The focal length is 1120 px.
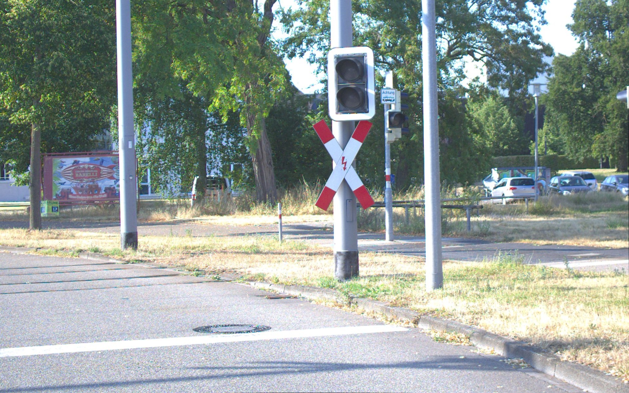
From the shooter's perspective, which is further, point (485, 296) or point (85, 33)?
point (85, 33)

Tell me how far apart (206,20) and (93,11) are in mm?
5676

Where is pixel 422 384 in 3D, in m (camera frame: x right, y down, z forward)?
(0.81, 1.41, 8.30)

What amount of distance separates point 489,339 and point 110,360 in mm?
3281

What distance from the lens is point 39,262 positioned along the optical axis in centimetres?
2153

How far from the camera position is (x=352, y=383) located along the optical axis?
8.32 metres

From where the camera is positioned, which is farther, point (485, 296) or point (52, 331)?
point (485, 296)

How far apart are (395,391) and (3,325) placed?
5542mm

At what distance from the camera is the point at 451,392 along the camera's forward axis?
7947mm

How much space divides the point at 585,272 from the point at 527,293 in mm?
3566

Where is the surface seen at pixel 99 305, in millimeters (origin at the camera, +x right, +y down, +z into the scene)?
(-2633, 1381, 13856)

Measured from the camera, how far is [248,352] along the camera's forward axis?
980 centimetres

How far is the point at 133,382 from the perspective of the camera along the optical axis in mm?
8412

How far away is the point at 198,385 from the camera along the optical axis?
27.4 feet

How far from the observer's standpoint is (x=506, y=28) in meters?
45.2

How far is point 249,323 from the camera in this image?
11945 millimetres

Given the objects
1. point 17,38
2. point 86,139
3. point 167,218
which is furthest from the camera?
point 86,139

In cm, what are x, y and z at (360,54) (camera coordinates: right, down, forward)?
(179, -517, 4220)

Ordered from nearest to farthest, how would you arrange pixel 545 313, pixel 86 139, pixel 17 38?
pixel 545 313
pixel 17 38
pixel 86 139

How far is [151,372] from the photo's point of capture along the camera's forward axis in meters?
8.87

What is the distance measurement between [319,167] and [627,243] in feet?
79.3

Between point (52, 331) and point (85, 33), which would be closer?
point (52, 331)

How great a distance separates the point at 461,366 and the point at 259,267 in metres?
10.4
